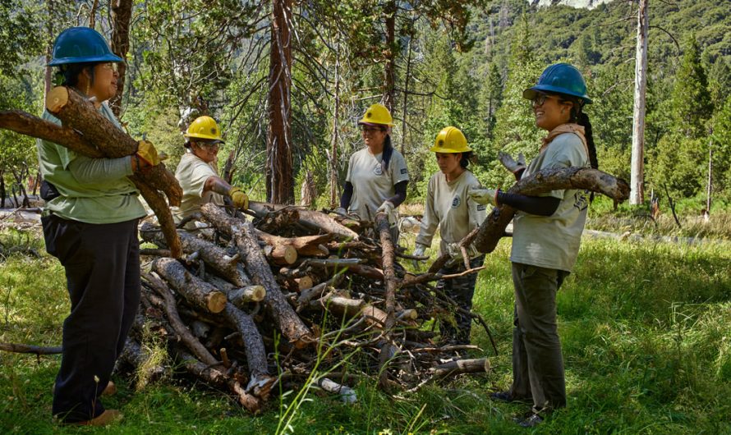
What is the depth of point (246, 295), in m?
3.988
